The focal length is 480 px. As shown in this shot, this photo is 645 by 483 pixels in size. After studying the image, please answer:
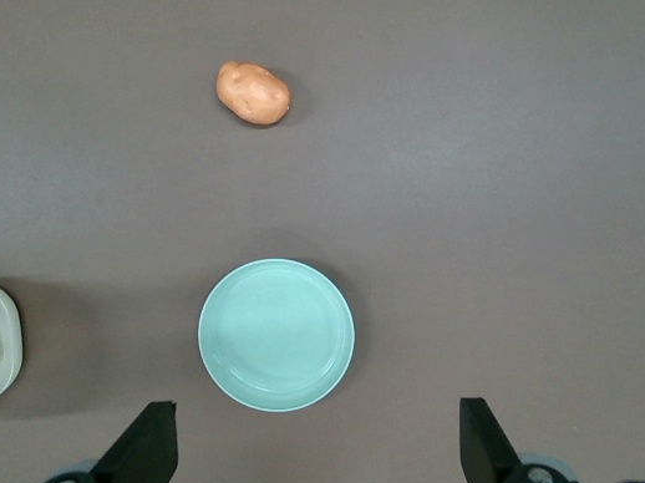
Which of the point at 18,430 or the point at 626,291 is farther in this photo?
the point at 18,430

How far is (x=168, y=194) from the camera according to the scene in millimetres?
638

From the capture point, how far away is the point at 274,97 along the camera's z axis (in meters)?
0.573

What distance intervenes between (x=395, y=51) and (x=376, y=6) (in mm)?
62

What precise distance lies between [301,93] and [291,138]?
59 millimetres

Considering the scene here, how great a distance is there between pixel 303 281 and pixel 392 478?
0.295m

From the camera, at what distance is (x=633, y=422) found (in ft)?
2.039

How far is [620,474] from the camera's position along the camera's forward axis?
0.628 m

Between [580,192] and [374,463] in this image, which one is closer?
[580,192]

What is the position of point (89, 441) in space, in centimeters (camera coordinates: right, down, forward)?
(-31.5, 27.1, 67.3)

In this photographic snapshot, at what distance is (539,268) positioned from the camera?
613 mm

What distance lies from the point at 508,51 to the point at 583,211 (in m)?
0.229

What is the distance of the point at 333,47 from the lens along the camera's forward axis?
0.609 meters

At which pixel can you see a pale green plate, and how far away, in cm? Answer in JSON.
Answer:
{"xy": [277, 334], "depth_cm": 63.6}

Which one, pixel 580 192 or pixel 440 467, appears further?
pixel 440 467

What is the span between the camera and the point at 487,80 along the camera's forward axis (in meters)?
0.599

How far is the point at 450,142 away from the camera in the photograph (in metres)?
0.608

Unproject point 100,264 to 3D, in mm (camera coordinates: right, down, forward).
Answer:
(-293, 30, 652)
